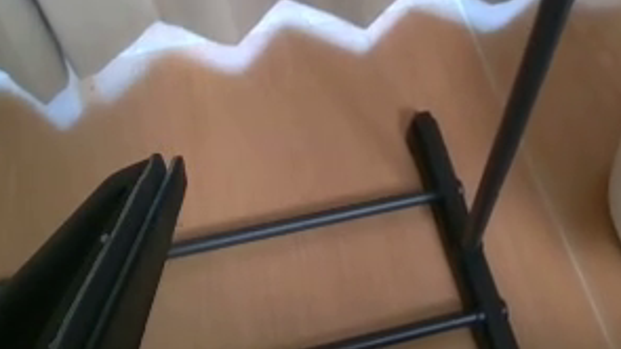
Need depth of the surface at (38, 114) from the camera. Answer: Approximately 97.8 centimetres.
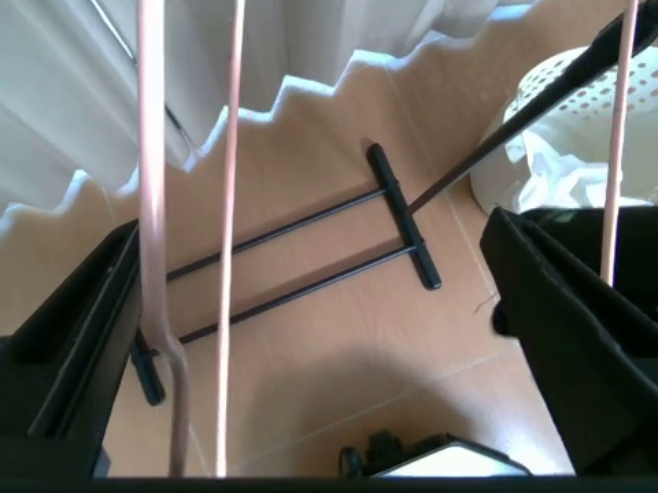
Need depth of the surface at (409, 355) from the camera. Answer: Approximately 115.5 centimetres.
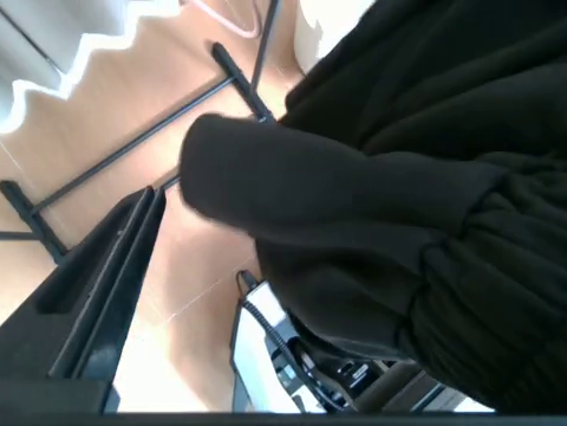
Need depth of the surface at (75, 85) from the camera. Answer: Approximately 117.7 centimetres.
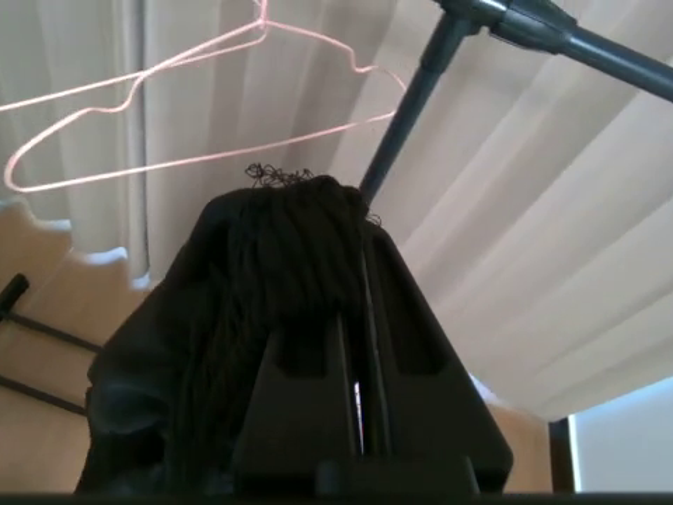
Need depth of the surface at (658, 187) from the camera. Answer: Approximately 84.8 centimetres.
